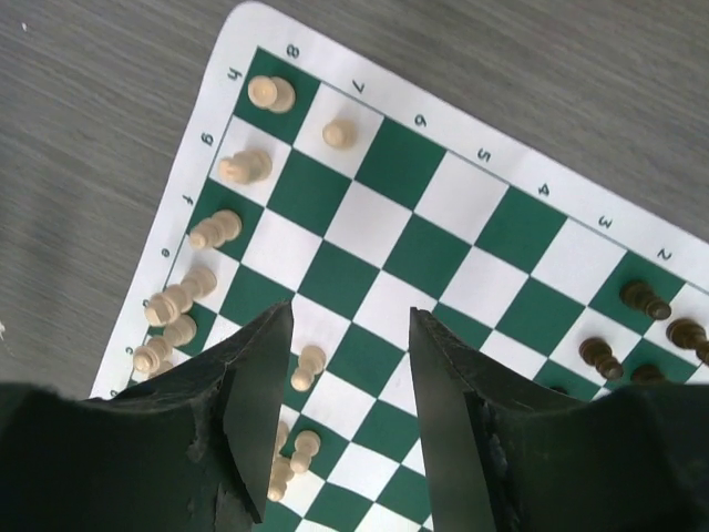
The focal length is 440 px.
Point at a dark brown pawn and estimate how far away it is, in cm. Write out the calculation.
Pixel: (596, 354)
Endpoints: (587, 339), (612, 379)
Apparent size = √((612 − 587)² + (379 − 339)²) = 47 px
True size ≈ 2.7 cm
Depth = focal length × true size / apparent size = 440 × 2.7 / 47 = 25.3 cm
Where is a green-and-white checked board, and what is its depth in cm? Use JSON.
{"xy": [444, 216], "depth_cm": 23.4}
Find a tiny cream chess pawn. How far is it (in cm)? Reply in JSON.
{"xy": [311, 360], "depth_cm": 25.5}
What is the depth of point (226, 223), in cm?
23.5
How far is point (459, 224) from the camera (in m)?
0.23
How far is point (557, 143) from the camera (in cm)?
22.0
